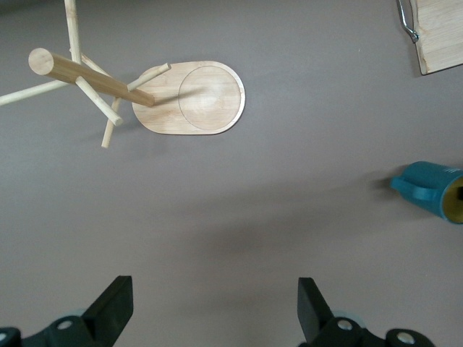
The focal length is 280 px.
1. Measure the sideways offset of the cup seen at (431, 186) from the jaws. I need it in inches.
12.6 in to the right
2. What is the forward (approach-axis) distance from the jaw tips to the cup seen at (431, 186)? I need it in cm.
~27.5 cm
